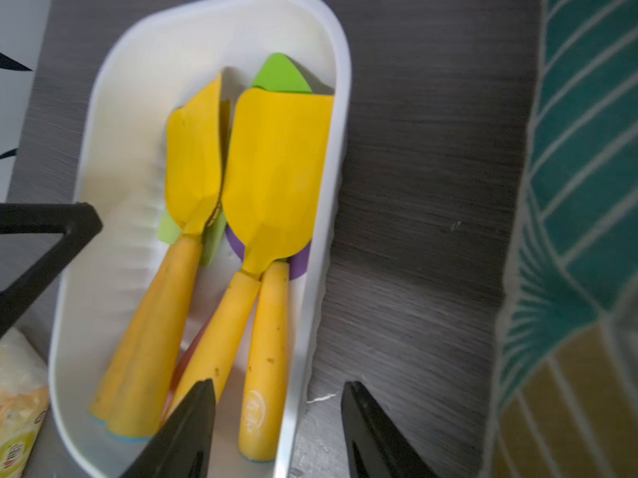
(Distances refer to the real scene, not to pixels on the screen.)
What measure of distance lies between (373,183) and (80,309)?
0.659 ft

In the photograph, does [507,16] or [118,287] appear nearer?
[507,16]

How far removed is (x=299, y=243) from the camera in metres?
0.151

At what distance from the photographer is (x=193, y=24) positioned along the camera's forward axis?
14.2 cm

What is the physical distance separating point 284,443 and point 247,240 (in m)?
0.096

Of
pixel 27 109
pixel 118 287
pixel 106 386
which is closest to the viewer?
pixel 106 386

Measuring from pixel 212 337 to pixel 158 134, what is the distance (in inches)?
5.56

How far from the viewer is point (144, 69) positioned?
0.513ft

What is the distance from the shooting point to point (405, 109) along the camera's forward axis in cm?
16.6

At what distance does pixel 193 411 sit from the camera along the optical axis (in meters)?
0.069

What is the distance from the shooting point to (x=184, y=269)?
159 mm

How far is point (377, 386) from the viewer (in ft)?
0.522

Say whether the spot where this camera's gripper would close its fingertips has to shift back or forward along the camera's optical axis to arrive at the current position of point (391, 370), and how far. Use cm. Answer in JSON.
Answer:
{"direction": "forward", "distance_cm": 6.4}

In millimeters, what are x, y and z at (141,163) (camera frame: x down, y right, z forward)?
(-51, -129, 180)

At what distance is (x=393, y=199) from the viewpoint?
0.164 m

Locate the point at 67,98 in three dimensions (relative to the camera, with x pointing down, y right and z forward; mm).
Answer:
(-154, -294, 279)

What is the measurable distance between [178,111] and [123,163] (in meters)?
0.050

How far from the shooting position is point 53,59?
294 millimetres

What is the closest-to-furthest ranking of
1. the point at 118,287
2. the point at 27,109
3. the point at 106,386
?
1. the point at 106,386
2. the point at 118,287
3. the point at 27,109

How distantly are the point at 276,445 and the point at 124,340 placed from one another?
4.18 inches

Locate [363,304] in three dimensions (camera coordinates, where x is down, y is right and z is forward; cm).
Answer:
(3.6, 2.5, 16.4)

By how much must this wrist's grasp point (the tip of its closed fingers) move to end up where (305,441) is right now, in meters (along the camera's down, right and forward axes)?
(0.068, 0.002, 0.074)

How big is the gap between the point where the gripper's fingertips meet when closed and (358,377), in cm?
8.0

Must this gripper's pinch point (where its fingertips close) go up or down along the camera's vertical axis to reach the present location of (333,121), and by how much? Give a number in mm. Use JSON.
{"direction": "up", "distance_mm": 95}

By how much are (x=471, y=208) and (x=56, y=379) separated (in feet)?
0.849

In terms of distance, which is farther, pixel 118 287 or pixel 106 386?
pixel 118 287
